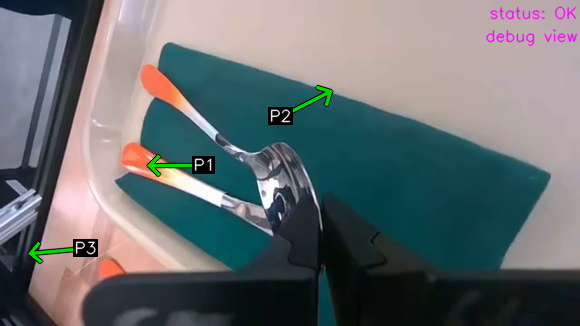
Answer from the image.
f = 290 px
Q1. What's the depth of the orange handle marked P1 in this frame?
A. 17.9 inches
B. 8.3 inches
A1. B

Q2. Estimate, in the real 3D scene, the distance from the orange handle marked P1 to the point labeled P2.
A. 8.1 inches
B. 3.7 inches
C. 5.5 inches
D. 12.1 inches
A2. C

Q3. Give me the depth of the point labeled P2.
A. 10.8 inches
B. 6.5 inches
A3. B

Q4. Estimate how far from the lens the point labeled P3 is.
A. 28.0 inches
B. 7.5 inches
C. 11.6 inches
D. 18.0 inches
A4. C

